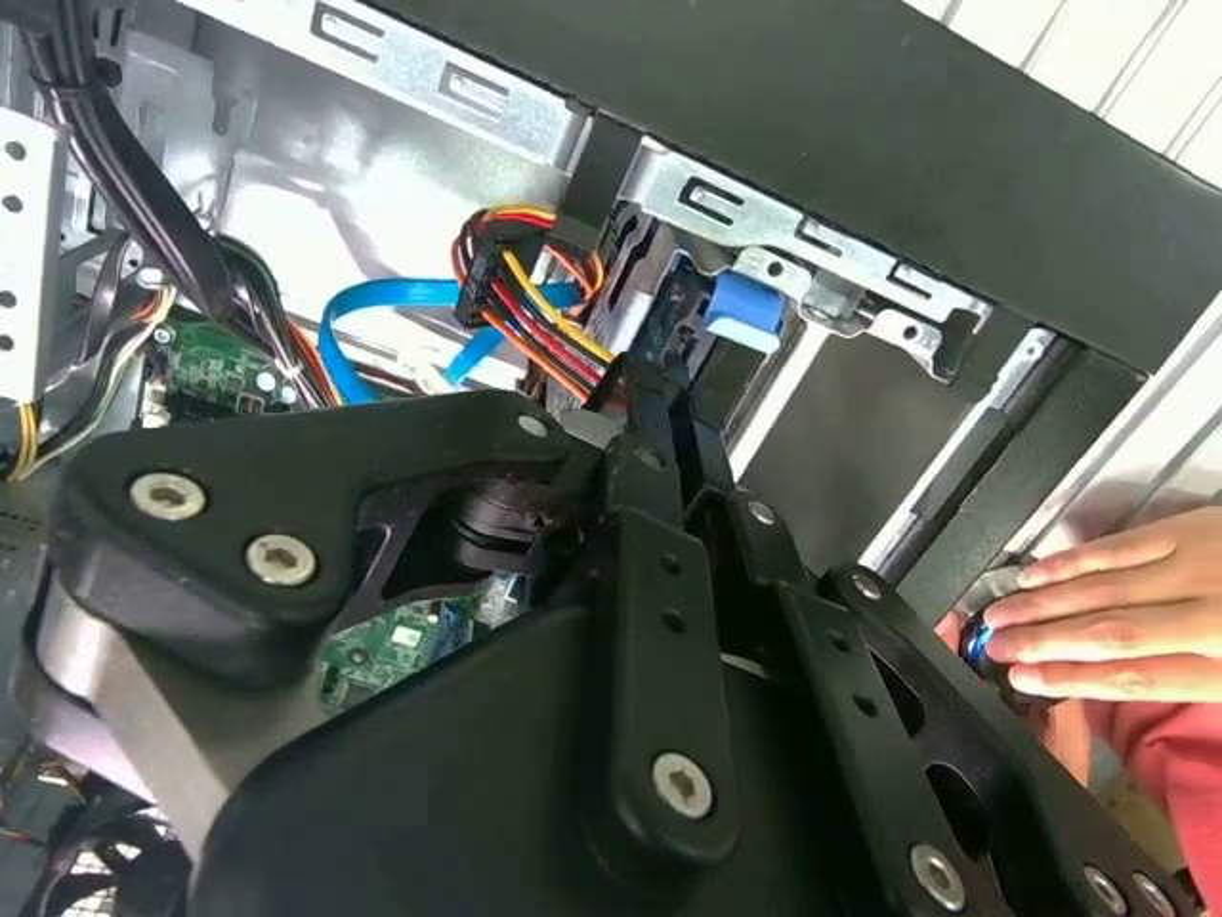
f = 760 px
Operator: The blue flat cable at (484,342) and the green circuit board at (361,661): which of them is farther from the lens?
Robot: the green circuit board
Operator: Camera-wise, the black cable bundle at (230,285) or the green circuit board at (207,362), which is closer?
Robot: the black cable bundle
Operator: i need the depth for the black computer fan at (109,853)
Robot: 13.5 in
